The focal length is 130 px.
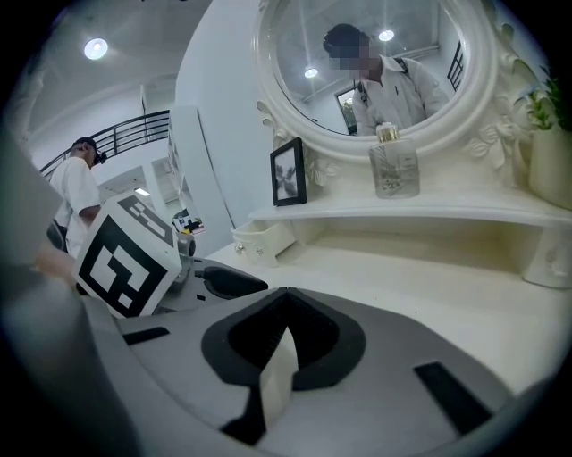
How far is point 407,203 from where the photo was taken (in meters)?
0.129

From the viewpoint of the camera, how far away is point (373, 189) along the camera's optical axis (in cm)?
23.7

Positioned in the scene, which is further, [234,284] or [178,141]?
[178,141]

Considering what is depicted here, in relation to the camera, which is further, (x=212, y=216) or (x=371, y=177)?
(x=212, y=216)

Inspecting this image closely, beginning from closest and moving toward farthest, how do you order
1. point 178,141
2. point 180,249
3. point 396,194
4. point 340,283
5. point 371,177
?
point 180,249, point 396,194, point 340,283, point 371,177, point 178,141

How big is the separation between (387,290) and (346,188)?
8.60 inches

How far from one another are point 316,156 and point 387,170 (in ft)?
0.625

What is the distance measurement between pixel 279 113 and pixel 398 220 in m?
0.381

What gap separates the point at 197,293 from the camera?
0.335ft

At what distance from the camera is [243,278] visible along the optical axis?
167 mm

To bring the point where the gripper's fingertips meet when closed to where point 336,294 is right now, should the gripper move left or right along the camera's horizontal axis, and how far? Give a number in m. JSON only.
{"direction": "right", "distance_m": 0.075}

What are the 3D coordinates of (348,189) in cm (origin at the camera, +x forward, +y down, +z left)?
(27.9, -7.9, -13.7)

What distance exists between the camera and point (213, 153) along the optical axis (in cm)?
99.3

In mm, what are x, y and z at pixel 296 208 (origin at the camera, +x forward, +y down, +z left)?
(283, -36, -21)

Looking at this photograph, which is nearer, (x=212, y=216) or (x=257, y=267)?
(x=257, y=267)

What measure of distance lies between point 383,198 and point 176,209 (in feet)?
11.950

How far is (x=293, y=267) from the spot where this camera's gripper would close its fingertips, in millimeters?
149

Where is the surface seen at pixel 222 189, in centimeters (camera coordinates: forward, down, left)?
(112.5, -32.2, 57.6)

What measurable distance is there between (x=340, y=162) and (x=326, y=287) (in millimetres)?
248

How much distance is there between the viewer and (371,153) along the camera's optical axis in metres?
0.162

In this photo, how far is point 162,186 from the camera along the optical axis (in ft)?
7.888

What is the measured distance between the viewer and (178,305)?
0.257ft

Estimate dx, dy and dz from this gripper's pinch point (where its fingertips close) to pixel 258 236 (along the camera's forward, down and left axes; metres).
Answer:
(0.141, -0.032, 0.044)

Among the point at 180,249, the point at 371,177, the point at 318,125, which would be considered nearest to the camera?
the point at 180,249

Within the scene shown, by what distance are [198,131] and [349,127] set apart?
1398 millimetres

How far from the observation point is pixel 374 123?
0.679 ft

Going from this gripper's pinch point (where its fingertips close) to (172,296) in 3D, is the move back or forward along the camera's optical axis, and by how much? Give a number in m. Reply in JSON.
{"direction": "back", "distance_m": 0.025}
